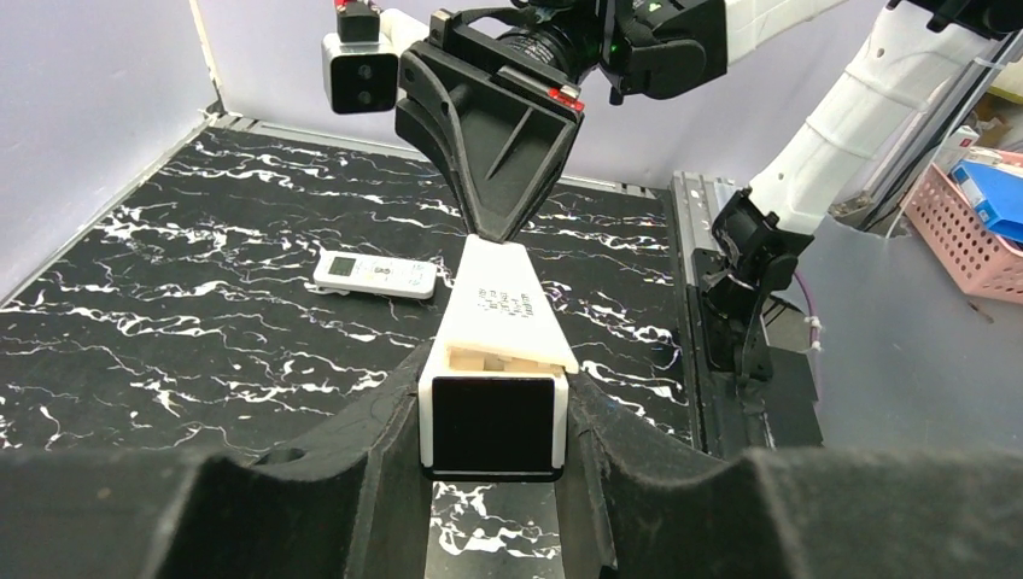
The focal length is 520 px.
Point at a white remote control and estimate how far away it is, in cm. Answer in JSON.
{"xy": [350, 272], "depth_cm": 57.8}
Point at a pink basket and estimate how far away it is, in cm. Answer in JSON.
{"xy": [982, 258], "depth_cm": 66.5}
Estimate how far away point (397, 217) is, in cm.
68.6
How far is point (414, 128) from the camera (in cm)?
29.7
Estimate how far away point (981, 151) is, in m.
0.804
